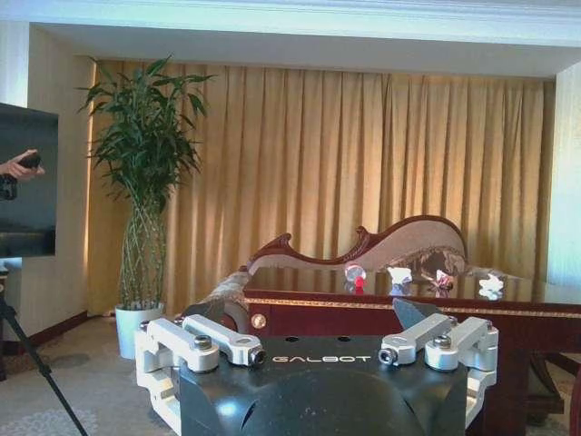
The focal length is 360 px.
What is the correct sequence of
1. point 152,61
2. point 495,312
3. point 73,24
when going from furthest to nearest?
point 152,61 → point 73,24 → point 495,312

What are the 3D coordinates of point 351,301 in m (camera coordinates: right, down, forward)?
(0.184, 0.243, 1.102)

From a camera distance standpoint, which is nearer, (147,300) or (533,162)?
(147,300)

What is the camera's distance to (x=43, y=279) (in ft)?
8.81

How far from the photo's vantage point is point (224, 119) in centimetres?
322.8

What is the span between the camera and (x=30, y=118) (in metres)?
2.24

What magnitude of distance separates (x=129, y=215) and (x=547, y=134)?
3866 mm

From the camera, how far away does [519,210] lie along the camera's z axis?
3277 mm

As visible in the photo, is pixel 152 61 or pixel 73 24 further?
pixel 152 61

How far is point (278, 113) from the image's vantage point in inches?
127.23

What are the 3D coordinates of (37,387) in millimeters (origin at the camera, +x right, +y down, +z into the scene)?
(-1481, 964, 2068)

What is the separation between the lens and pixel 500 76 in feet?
10.42

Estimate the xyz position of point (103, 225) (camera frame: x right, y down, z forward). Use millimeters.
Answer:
(-1684, 32, 3193)

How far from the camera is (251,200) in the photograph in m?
3.24

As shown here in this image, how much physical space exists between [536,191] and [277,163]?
238.1cm

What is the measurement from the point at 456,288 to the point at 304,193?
6.895ft

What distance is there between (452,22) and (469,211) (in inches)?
63.47

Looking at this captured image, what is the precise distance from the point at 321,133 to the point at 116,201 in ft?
6.42

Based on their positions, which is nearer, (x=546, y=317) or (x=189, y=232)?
(x=546, y=317)

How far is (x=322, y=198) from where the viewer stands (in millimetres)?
3242

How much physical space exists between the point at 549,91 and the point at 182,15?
3.22 meters

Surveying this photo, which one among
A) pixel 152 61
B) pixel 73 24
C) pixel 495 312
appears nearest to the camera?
pixel 495 312

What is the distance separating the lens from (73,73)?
2.92 m
